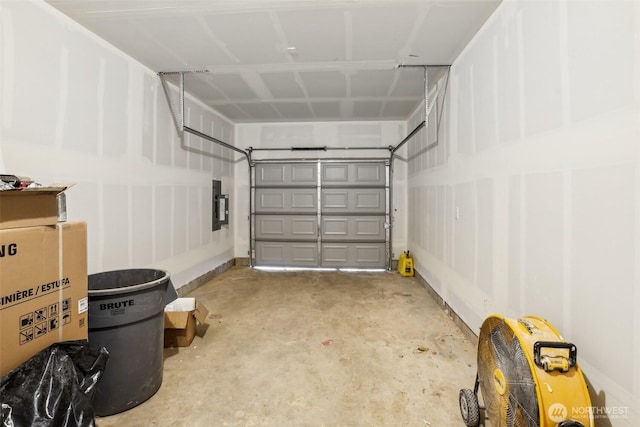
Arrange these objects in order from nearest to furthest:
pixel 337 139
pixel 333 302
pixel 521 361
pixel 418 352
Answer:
pixel 521 361 → pixel 418 352 → pixel 333 302 → pixel 337 139

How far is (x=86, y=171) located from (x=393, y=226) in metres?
4.69

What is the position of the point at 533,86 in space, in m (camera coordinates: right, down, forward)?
(1.34, -0.80, 1.77)

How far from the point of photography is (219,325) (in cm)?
296

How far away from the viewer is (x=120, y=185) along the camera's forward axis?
9.21 feet

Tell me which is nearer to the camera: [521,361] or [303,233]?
[521,361]

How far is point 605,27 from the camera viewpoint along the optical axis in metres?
1.27

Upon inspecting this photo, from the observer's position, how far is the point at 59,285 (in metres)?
1.42

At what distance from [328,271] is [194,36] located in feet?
13.5

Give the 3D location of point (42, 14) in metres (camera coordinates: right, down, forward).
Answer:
(-2.02, -1.45, 2.05)

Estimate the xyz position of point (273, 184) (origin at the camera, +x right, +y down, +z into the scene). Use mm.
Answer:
(-933, -582, 5672)

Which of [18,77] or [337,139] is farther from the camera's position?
[337,139]

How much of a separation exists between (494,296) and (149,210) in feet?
11.6

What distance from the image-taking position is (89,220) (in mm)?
2463

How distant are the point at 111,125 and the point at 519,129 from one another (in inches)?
136

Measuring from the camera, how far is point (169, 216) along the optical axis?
11.8 feet

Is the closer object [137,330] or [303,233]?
[137,330]

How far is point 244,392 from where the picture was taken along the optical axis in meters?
1.93

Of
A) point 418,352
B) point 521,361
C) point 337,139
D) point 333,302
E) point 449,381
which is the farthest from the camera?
point 337,139

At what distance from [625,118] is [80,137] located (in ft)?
11.5

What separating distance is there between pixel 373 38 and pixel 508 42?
3.58 feet

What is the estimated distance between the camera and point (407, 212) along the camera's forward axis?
545cm

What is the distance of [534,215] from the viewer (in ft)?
5.77
